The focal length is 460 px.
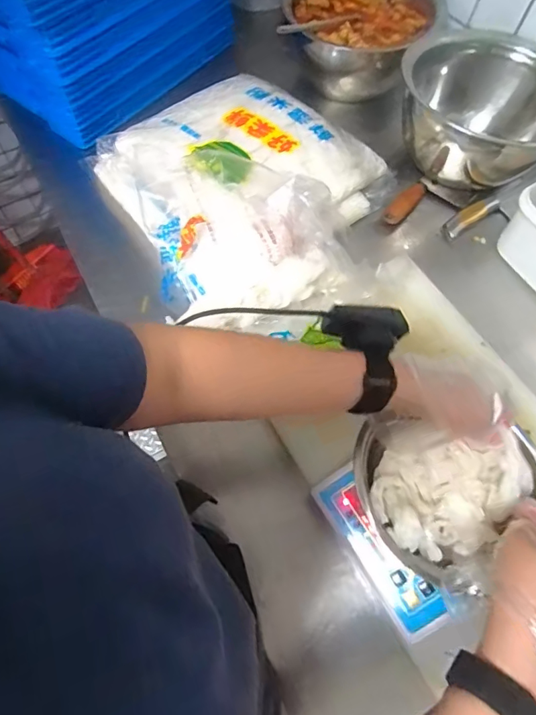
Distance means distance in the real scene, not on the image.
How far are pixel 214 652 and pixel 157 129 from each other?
709 millimetres

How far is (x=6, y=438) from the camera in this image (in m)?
0.200

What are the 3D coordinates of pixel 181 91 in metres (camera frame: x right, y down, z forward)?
(-0.184, -0.561, 0.893)

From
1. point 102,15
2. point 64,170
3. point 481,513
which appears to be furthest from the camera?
point 64,170

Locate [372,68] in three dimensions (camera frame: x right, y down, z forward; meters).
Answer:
(0.188, -0.530, 0.799)

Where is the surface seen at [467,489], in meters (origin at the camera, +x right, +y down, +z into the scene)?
(0.186, 0.120, 0.484)

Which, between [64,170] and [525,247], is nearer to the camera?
[525,247]

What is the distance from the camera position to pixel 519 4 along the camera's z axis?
0.745m

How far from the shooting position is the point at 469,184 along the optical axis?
0.769 metres

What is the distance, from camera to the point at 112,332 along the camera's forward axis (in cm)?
29.1

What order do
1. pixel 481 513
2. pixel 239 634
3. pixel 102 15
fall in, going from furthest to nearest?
pixel 102 15
pixel 481 513
pixel 239 634

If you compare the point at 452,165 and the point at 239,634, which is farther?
the point at 452,165

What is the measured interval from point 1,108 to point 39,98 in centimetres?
67.4

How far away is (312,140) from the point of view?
28.57 inches

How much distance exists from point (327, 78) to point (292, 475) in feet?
2.445

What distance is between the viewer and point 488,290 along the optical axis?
0.782 meters

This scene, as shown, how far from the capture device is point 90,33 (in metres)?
0.656

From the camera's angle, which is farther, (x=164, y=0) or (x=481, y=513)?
(x=164, y=0)

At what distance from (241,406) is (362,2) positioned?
2.935ft

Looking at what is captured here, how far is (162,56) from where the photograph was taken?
809 millimetres

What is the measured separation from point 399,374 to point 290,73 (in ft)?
2.828

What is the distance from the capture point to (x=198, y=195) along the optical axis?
2.115ft

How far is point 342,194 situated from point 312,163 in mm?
68
